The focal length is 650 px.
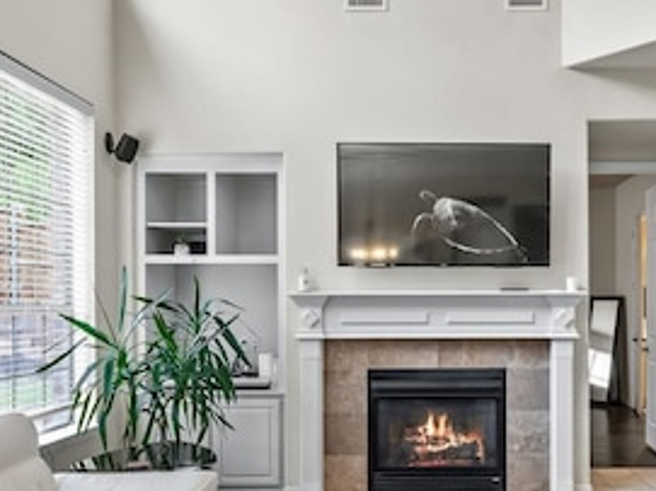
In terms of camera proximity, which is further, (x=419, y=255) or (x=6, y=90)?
(x=419, y=255)

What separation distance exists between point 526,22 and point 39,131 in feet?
10.1

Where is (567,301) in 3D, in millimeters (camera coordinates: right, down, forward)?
(1600, 368, 4096)

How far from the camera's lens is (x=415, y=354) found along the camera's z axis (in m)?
4.33

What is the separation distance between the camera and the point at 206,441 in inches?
177

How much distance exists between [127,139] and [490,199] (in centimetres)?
243

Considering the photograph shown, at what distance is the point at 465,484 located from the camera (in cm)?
420

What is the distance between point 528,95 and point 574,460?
2.51 m

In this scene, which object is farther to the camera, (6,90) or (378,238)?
(378,238)

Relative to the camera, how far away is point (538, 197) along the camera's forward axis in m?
4.26

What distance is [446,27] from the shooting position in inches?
177

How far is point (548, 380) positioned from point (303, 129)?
7.80 ft

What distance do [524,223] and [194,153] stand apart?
229 centimetres

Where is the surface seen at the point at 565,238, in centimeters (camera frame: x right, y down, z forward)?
(164, -5, 428)

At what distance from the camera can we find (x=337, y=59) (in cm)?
459

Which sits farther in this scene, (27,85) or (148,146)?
(148,146)

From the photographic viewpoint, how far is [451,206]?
4350 mm

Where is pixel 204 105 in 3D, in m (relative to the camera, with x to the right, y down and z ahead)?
(-0.77, -0.93, 4.73)

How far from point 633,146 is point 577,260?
1189 millimetres

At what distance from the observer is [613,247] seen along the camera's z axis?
8014mm

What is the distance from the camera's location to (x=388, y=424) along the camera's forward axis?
14.3ft
